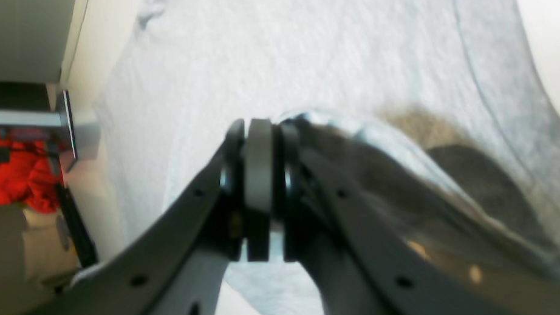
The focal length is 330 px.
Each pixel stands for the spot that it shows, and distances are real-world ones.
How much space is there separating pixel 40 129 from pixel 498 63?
124.6cm

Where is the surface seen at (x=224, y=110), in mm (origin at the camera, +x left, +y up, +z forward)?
(54, 46, 324)

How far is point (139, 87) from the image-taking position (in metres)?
0.498

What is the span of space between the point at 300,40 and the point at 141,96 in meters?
0.337

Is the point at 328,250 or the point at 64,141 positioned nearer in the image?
the point at 328,250

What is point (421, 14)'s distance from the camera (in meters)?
0.175

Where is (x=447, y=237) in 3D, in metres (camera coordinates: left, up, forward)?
(-0.079, -0.038, 0.159)

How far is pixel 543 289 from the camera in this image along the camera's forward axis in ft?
0.450

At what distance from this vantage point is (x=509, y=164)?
0.495 feet

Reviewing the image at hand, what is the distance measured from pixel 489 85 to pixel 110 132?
0.650 m

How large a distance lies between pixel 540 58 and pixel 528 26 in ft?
0.048

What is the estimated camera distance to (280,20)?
0.252 metres

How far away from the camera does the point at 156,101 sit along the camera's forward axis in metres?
0.453

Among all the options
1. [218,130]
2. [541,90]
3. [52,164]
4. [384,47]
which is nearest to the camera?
[541,90]

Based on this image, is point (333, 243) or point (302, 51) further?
point (302, 51)

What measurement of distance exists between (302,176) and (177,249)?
0.041 metres

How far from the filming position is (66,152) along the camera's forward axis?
1.074 meters

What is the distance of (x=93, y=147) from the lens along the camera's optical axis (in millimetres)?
772

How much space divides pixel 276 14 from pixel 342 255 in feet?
0.739

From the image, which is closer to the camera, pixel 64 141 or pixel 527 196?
pixel 527 196

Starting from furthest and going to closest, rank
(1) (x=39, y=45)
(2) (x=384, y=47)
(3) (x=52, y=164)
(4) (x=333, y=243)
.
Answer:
(3) (x=52, y=164) → (1) (x=39, y=45) → (2) (x=384, y=47) → (4) (x=333, y=243)

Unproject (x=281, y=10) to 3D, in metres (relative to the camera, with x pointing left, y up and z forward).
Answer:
(-0.001, 0.110, 0.251)

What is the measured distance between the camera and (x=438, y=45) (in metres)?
0.170
